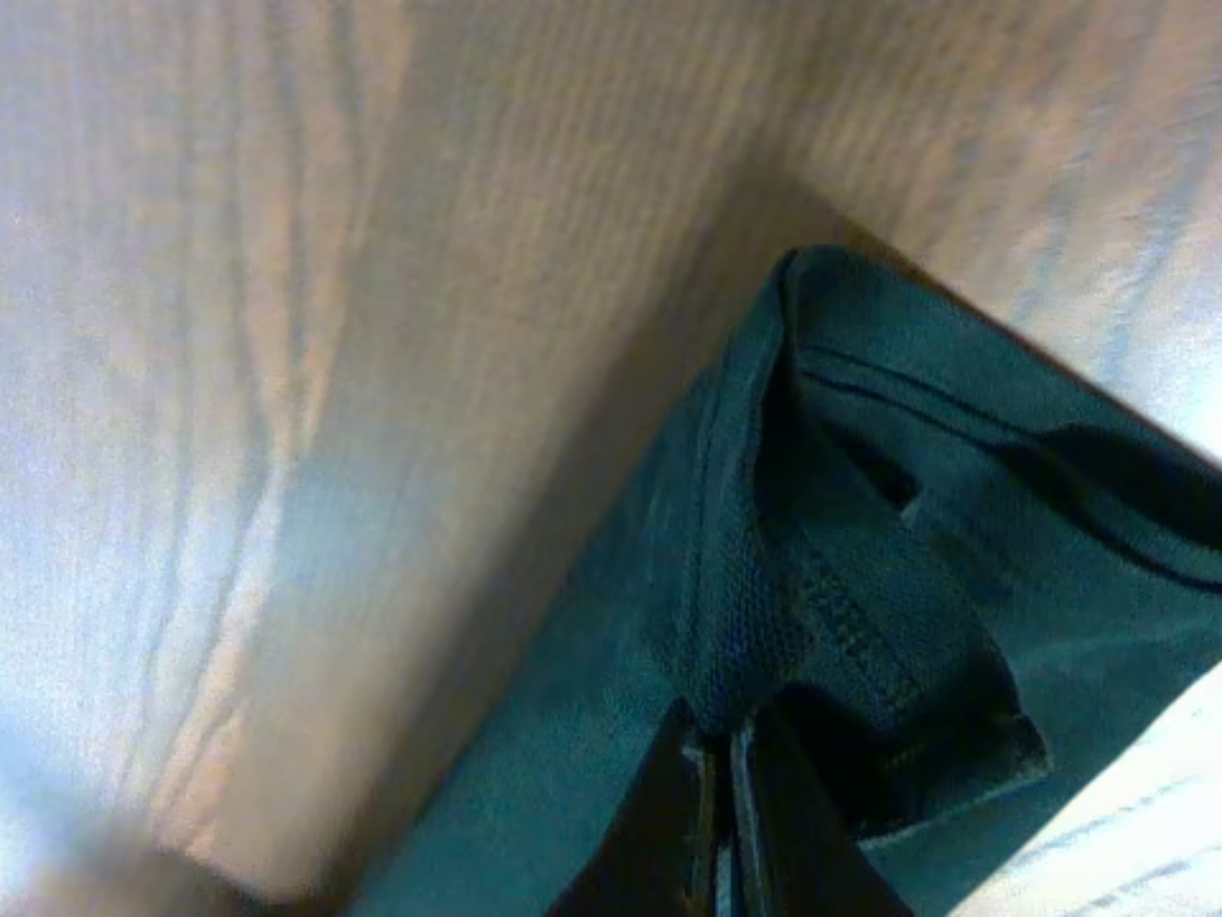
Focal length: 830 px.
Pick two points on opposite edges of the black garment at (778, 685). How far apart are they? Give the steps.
Real size ≈ 13.3 cm
Opposite edges: (582, 559), (1020, 842)
Apparent size = √((1020 - 582)² + (842 - 559)²) = 521 px
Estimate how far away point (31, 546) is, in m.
0.368
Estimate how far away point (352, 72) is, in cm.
20.4
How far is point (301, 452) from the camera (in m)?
0.267
